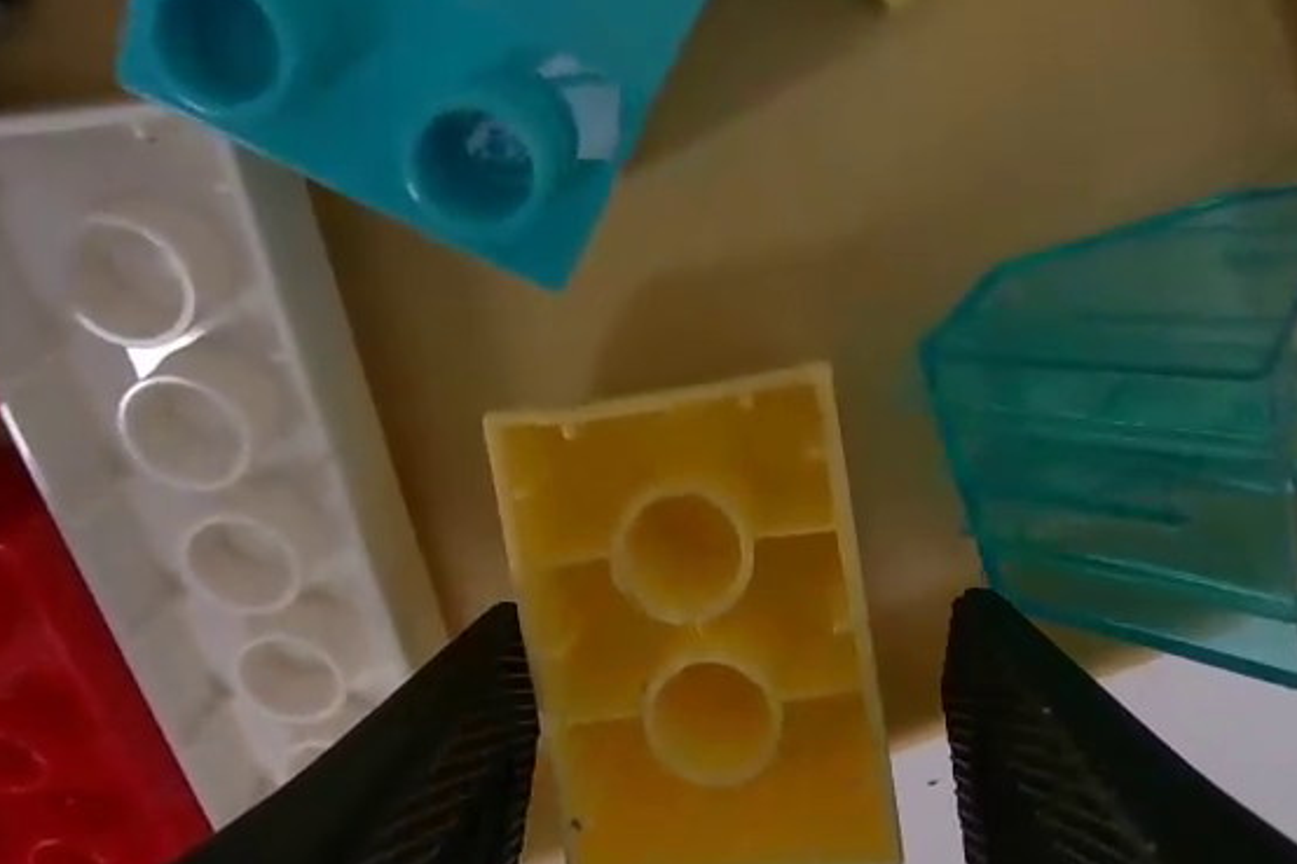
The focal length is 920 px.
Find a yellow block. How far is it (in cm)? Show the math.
Location: (703, 626)
Endpoints: (533, 666), (864, 615)
Size in the image = √((864 − 533)² + (666 − 615)²) = 335 px
True size ≈ 3.0 cm
Distance from the camera = focal length × true size / size in the image = 920 × 3.0 / 335 = 8.2 cm
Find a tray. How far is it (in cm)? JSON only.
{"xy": [909, 158], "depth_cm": 8.9}
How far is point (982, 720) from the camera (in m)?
0.08
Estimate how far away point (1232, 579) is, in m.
0.09
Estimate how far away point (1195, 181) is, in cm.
8.8
